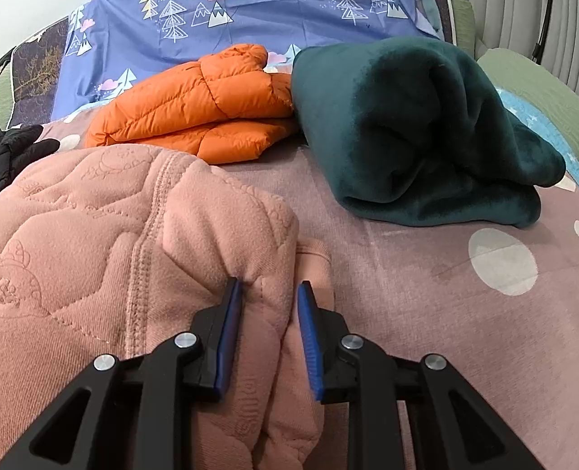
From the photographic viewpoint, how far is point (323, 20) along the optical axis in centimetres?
67.7

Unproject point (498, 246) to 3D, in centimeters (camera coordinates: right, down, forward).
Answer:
(16.4, 1.2, 17.2)

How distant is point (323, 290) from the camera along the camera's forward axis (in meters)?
0.12

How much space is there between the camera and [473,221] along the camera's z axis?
195 mm

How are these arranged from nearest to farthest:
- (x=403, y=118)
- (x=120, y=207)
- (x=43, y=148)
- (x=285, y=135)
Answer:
(x=120, y=207), (x=403, y=118), (x=285, y=135), (x=43, y=148)

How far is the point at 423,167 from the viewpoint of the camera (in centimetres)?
18.0

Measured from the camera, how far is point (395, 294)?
0.15 m

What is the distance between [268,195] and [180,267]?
5.7 centimetres

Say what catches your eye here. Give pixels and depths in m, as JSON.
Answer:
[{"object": "folded orange puffer jacket", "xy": [199, 107], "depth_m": 0.231}, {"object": "folded dark green fleece", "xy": [424, 125], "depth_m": 0.148}, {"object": "pink quilted garment", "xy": [72, 270], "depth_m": 0.086}, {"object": "mauve spotted cover", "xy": [478, 297], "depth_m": 0.145}]

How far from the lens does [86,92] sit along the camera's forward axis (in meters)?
0.69

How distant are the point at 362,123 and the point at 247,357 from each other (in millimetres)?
136

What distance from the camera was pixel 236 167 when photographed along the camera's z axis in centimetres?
25.1

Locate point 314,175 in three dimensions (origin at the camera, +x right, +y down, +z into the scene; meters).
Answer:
(0.022, -0.052, 0.241)

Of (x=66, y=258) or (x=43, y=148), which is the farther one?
(x=43, y=148)

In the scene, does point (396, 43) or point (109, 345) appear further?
point (396, 43)

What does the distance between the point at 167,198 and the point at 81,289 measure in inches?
2.33

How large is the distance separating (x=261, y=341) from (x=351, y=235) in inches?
4.57

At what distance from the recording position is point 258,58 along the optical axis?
0.28 metres
